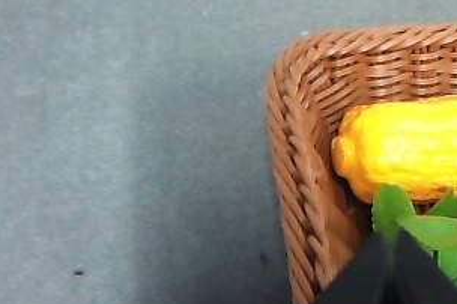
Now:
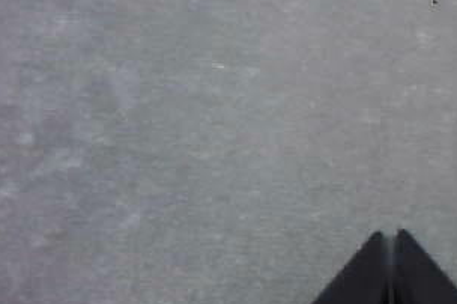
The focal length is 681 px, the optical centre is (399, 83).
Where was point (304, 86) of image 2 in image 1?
out of view
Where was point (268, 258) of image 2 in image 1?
out of view
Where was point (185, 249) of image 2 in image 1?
out of view
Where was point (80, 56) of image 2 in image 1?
out of view
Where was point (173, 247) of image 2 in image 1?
out of view
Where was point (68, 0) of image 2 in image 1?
out of view
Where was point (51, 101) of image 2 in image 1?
out of view
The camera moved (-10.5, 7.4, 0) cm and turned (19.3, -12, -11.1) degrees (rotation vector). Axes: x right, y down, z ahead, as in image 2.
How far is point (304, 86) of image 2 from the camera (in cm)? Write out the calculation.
Match in image 1: out of view, so can't triangulate
Depth ≈ 37.2 cm
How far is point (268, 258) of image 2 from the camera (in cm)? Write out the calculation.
Match in image 1: out of view, so can't triangulate
Depth ≈ 27.0 cm
